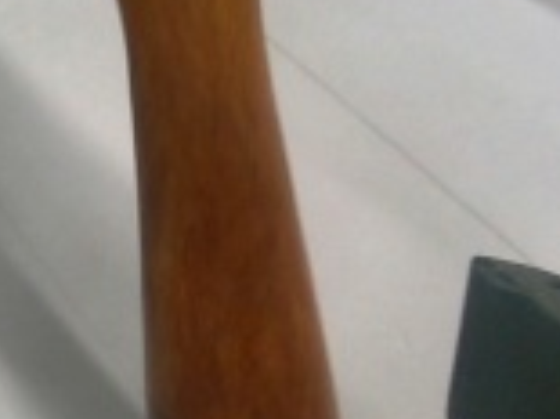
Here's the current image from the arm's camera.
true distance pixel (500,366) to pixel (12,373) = 11.5 centimetres
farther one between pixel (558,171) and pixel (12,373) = Pixel (558,171)
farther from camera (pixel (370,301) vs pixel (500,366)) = Pixel (370,301)
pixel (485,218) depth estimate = 20.6 centimetres
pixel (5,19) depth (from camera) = 23.6 centimetres
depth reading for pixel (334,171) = 21.1 centimetres
